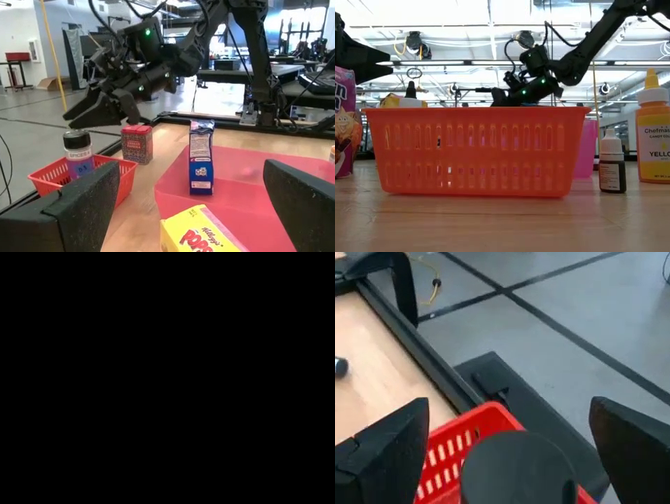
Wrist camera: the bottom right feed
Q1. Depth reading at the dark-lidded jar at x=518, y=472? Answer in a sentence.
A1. Measured from the camera, the dark-lidded jar at x=518, y=472 is 11.9 centimeters away.

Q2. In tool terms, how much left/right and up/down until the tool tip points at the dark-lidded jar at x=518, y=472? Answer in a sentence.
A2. For a straight-on approach to the dark-lidded jar at x=518, y=472, shift the end effector 0.4 centimeters to the right and 2.8 centimeters down.

